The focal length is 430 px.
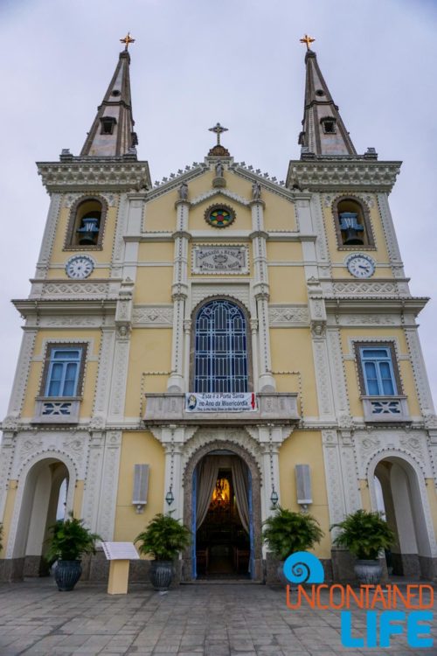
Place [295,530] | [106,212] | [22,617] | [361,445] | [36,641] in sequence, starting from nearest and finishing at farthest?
[36,641] → [22,617] → [295,530] → [361,445] → [106,212]

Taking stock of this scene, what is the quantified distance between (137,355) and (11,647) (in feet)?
33.4

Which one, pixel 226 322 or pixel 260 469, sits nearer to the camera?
pixel 260 469

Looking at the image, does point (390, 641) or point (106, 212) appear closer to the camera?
point (390, 641)

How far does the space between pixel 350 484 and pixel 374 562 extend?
2.42 metres

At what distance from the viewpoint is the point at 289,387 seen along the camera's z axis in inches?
613

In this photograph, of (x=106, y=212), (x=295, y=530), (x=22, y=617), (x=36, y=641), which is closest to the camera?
(x=36, y=641)

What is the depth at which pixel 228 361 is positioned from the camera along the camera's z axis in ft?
53.3

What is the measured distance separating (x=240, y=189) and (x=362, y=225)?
5736 mm

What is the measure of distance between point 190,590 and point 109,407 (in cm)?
635

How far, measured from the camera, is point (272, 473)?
14.2 metres

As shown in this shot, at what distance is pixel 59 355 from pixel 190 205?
28.0 ft

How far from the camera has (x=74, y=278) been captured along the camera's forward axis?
1761 centimetres

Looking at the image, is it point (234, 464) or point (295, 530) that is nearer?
point (295, 530)

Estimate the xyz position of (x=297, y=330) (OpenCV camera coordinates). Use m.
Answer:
(3.04, 0.08, 16.55)

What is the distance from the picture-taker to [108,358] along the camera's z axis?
52.4 feet

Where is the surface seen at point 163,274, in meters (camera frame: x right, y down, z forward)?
(-2.25, -2.22, 17.75)

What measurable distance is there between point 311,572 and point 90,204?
1726 cm

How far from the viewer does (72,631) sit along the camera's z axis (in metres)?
7.73

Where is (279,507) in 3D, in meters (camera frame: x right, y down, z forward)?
(1.86, 5.50, 13.16)

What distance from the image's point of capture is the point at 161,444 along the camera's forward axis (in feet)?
47.9

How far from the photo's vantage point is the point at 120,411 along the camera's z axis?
49.8 ft

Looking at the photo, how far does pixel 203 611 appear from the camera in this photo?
940 cm
